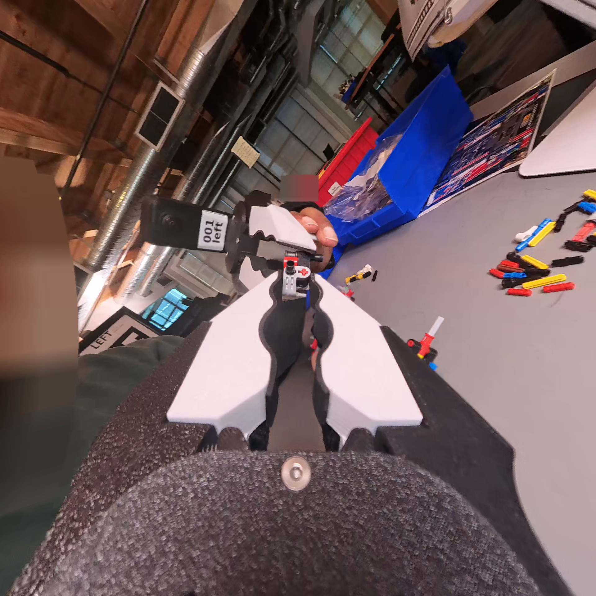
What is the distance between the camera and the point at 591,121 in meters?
0.23

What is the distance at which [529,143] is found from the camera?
0.964ft

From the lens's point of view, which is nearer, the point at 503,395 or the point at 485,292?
the point at 503,395

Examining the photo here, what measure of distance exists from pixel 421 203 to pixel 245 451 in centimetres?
46.6

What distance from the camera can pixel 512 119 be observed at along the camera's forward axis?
360mm

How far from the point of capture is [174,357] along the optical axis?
0.08 metres

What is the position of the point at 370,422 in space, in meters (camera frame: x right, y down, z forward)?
(0.018, 0.031, 0.063)

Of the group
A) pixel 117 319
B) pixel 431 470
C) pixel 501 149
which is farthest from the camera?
pixel 117 319

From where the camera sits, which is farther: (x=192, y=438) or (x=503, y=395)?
(x=503, y=395)

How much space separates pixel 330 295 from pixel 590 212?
225 mm

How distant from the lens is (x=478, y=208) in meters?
0.30

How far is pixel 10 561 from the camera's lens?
7.28 inches

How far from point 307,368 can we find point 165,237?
284 millimetres

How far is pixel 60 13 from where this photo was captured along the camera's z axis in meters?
2.20

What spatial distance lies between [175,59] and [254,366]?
16.149 feet

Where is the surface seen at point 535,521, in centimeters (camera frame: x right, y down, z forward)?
(11.4, 10.8, 12.0)

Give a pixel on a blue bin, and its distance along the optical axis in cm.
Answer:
(419, 161), 41.6 cm

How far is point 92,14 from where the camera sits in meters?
2.10
